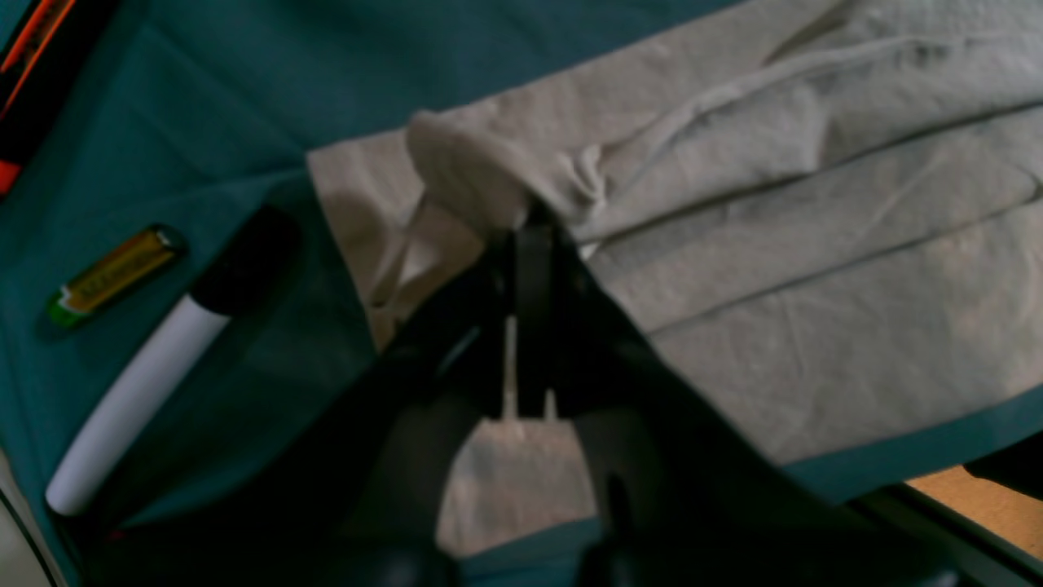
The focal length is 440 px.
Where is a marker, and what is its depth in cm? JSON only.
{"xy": [138, 391], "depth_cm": 15.9}
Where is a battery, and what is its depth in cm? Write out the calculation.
Pixel: (114, 272)
Opposite edges: (51, 316), (176, 233)
Span in pixels = √((176 - 51)² + (316 - 233)²) = 150 px
Actual span ≈ 5.2 cm
Depth = focal length · actual span / span in pixels = 440 · 5.2 / 150 = 15.3 cm
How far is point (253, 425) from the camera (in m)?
0.17
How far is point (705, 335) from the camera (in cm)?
17.6
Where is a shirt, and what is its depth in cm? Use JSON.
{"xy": [816, 244], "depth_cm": 17.4}
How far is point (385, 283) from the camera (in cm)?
15.9
